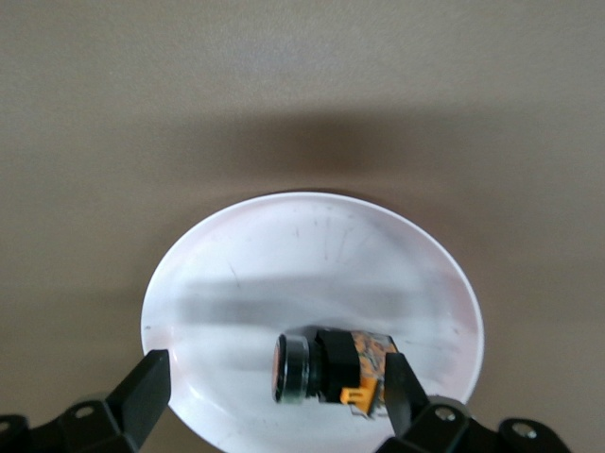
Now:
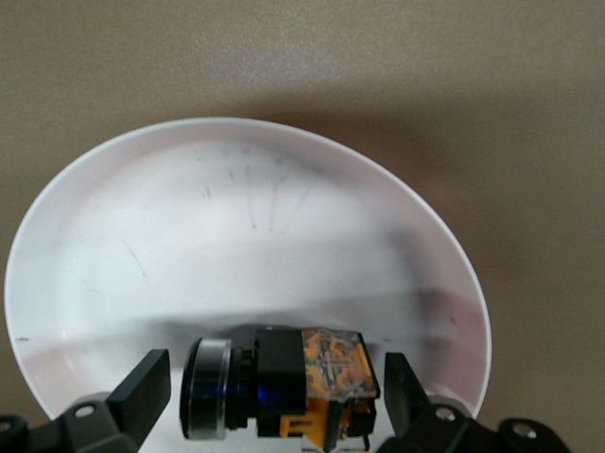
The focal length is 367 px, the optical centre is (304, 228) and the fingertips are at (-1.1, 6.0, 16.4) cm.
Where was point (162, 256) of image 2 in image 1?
[254, 273]
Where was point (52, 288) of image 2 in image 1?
[170, 292]
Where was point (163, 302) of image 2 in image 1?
[249, 306]
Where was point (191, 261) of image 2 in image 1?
[276, 278]
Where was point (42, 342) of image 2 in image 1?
[157, 329]
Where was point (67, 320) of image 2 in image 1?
[175, 315]
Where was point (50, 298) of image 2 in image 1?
[168, 299]
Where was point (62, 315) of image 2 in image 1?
[173, 311]
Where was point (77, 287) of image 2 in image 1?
[187, 291]
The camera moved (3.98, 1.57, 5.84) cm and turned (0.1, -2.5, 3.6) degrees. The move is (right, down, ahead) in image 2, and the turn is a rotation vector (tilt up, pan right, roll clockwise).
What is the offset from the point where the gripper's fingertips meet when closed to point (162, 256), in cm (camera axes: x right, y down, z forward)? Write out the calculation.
Same point in image 1: (254, 273)
Lens distortion: small
With the camera's turn undone = (254, 273) rotated by (-0.1, 2.5, -3.6) degrees = (273, 276)
Parallax in x = 273 - 162 = 111 px
Pixels from centre = 273 - 304 = -31 px
Depth = (focal length * move right - pixels from centre * move ahead) / parallax = (367 * 3.98 - (-31) * 5.84) / 111 = (1460.66 - (-181.04)) / 111 = 1641.7 / 111 = 14.8 cm
Right of the camera = (x - centre x) * depth / focal length = (162 - 304) * 14.8 / 367 = -5.7 cm
Down from the camera = (y - centre y) * depth / focal length = (256 - 228) * 14.8 / 367 = 1.1 cm
Offset = (right, down, depth) - fingertips = (-5.7, 1.1, 14.8) - (-1.1, 6.0, 16.4) = (-4.6, -4.9, -1.6) cm
Between the fingers? no
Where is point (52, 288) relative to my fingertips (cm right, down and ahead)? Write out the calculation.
Same point in image 1: (170, 292)
Lens distortion: small
With the camera's turn undone = (170, 292) rotated by (-0.1, 2.5, -3.6) degrees = (192, 299)
Parallax in x = 192 - 52 = 140 px
Pixels from centre = 192 - 304 = -112 px
Depth = (focal length * move right - pixels from centre * move ahead) / parallax = (367 * 3.98 - (-112) * 5.84) / 140 = (1460.66 - (-654.08)) / 140 = 2114.74 / 140 = 15.1 cm
Right of the camera = (x - centre x) * depth / focal length = (52 - 304) * 15.1 / 367 = -10.4 cm
Down from the camera = (y - centre y) * depth / focal length = (288 - 228) * 15.1 / 367 = 2.5 cm
Offset = (right, down, depth) - fingertips = (-10.4, 2.5, 15.1) - (-1.1, 6.0, 16.4) = (-9.3, -3.5, -1.3) cm
Between the fingers? no
